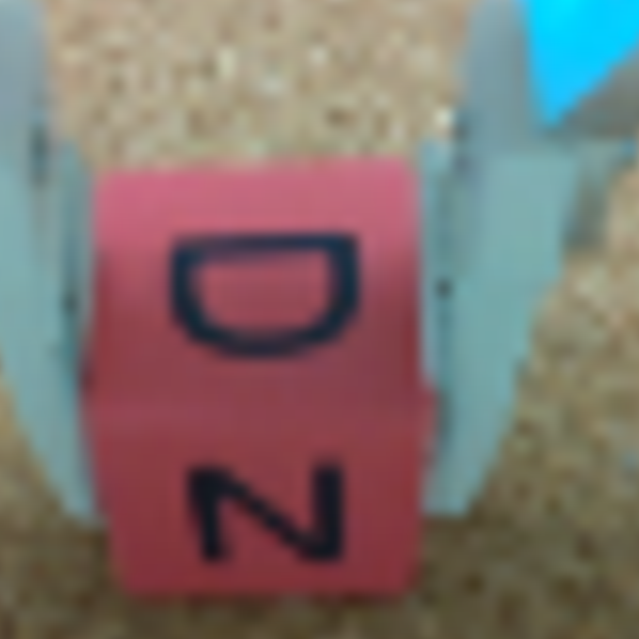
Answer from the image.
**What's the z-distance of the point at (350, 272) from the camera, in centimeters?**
16.9cm

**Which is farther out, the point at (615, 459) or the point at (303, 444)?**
the point at (615, 459)

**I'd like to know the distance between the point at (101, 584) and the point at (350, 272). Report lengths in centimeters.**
4.9cm

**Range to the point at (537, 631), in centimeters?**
18.2cm

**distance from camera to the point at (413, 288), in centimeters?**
16.9cm

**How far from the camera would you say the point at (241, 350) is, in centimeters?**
16.6cm

